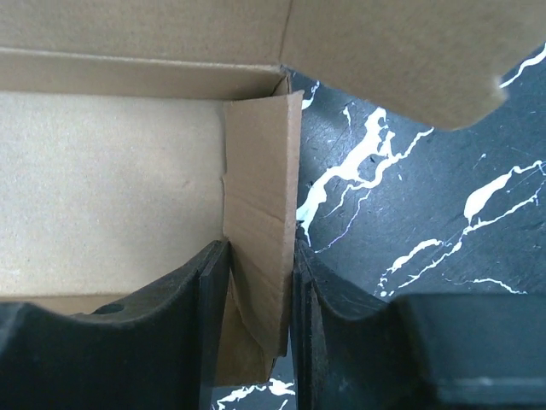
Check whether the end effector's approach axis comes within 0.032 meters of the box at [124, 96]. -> No
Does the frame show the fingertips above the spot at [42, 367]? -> Yes
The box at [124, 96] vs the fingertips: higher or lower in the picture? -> Higher
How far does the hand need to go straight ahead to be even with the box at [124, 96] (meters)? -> 0.039 meters
